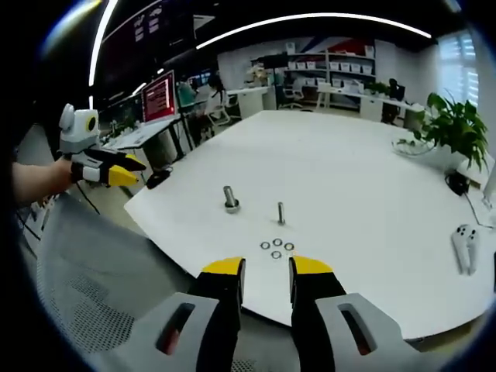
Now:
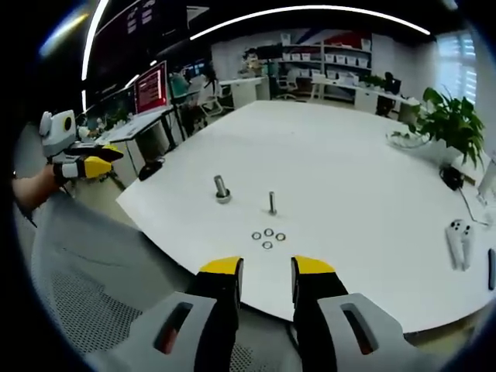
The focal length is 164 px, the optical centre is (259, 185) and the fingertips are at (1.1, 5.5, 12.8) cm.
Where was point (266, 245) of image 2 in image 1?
[275, 255]
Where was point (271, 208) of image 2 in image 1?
[280, 219]
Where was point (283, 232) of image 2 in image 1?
[291, 242]
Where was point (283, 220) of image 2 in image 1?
[291, 230]
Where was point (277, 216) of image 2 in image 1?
[285, 226]
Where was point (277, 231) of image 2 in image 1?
[285, 241]
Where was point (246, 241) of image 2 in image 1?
[254, 250]
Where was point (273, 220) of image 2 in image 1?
[281, 230]
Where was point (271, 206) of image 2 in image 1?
[280, 216]
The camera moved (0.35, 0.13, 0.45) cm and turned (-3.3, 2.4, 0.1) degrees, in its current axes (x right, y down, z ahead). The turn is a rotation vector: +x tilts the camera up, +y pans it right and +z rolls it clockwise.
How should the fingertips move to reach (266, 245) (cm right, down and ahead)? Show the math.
In image 1: (275, 255)
Lens distortion: small
With the camera's turn undone = (275, 255) rotated by (3.3, -2.4, -0.1) degrees = (268, 244)
Shift in x = 268 - 266 = 2 px, too small to triangulate
Estimated depth: about 28.8 cm
Right of the camera: about 1.3 cm
Down from the camera: about 11.1 cm
From the fingertips = (right, down, depth) - fingertips = (1.3, 11.1, 28.8) - (1.1, 5.5, 12.8) = (0.2, 5.6, 16.0) cm
Between the fingers? no
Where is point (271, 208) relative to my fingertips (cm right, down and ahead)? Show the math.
In image 1: (280, 219)
Lens distortion: small
With the camera's turn undone = (280, 219) rotated by (3.3, -2.4, -0.1) degrees = (273, 209)
Shift in x = 273 - 271 = 2 px, too small to triangulate
Estimated depth: about 33.7 cm
Right of the camera = (x - centre x) * depth / focal length = (271 - 259) * 33.7 / 164 = 2.5 cm
Down from the camera = (y - centre y) * depth / focal length = (208 - 185) * 33.7 / 164 = 4.7 cm
From the fingertips = (right, down, depth) - fingertips = (2.5, 4.7, 33.7) - (1.1, 5.5, 12.8) = (1.4, -0.8, 20.9) cm
Between the fingers? no
